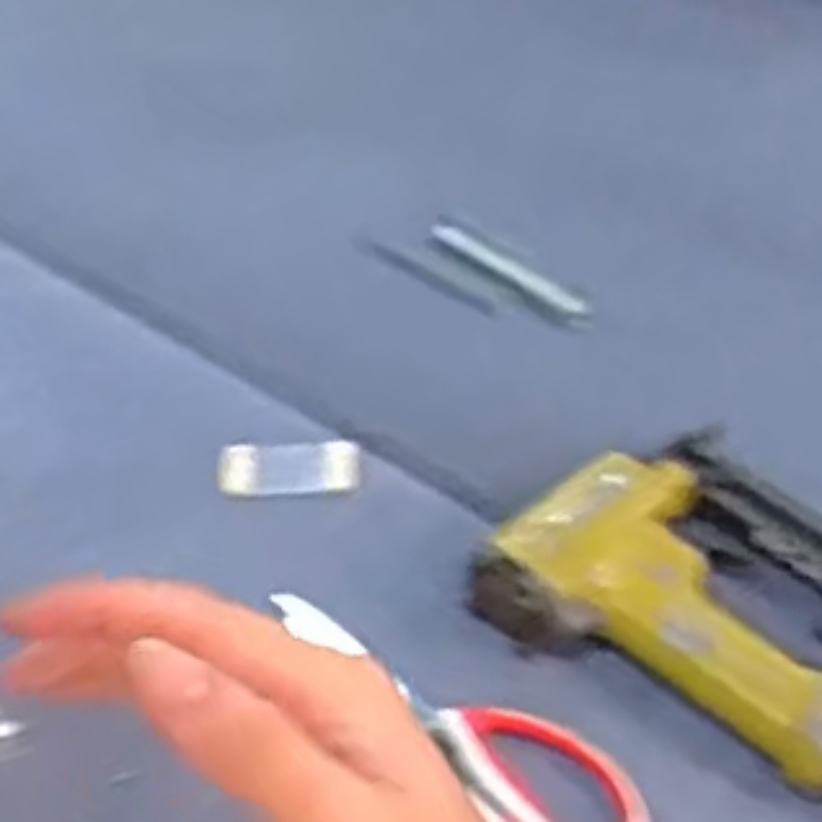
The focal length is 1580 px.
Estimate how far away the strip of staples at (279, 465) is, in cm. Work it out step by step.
Endpoints: (216, 472), (361, 466)
Physical size ≈ 7.0 cm
Size in the image = √((361 - 216)² + (472 - 466)²) = 145 px
Depth = focal length · physical size / size in the image = 1580 · 7.0 / 145 = 76.3 cm
